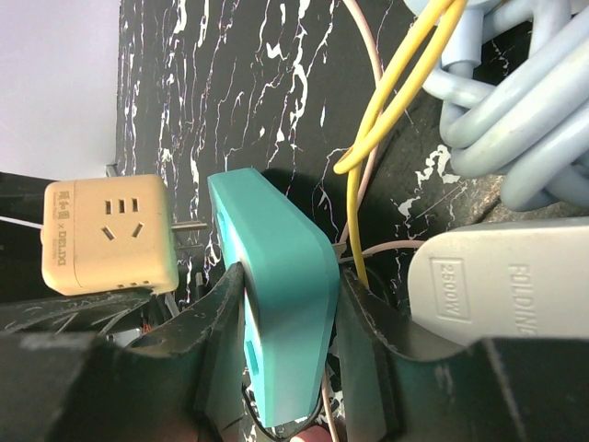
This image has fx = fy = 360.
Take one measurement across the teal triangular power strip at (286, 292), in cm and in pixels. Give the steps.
True span: about 13.0 cm
Endpoints: (260, 174), (314, 414)
Span in pixels = sqrt((314 - 260)^2 + (414 - 174)^2) = 246 px
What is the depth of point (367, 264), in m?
0.17
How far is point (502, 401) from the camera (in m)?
0.03
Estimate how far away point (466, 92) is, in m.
0.10
